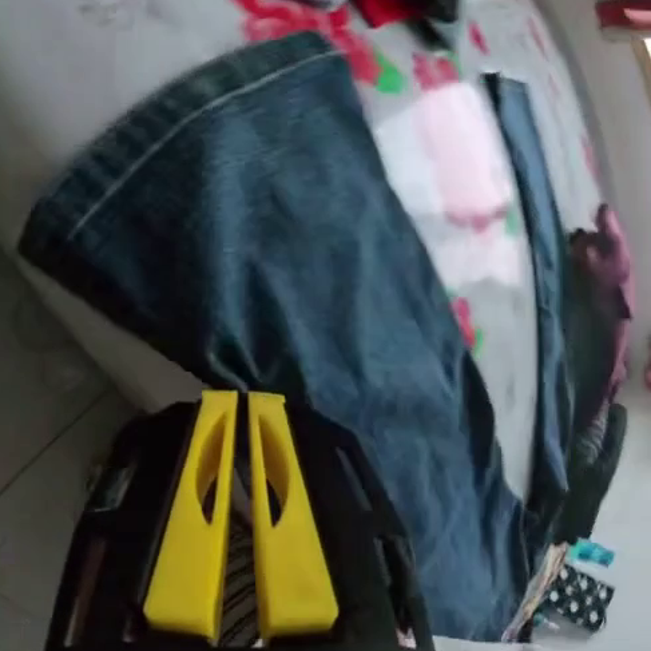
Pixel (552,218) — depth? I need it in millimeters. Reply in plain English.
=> The depth is 625 mm.
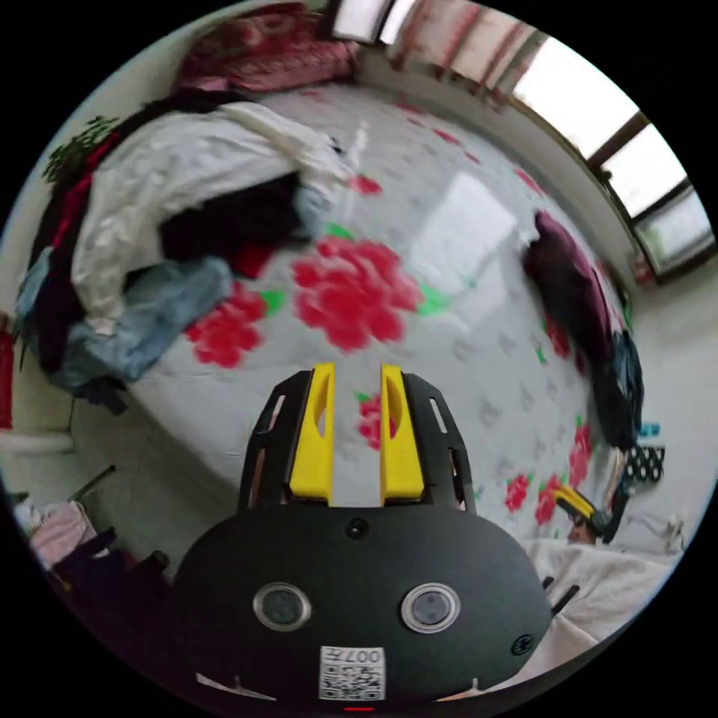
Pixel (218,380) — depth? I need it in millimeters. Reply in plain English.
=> The depth is 237 mm.
